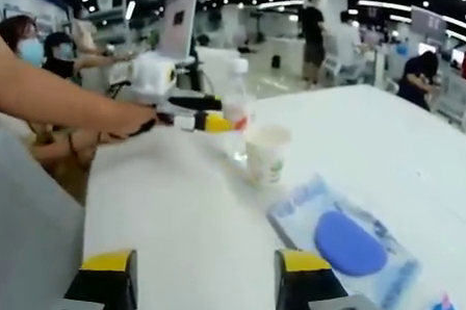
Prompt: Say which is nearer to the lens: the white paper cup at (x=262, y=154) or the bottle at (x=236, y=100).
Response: The white paper cup is closest.

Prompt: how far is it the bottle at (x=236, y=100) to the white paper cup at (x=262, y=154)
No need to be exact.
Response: They're about 10 cm apart.

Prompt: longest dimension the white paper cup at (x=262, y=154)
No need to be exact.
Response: Somewhere around 9 cm.

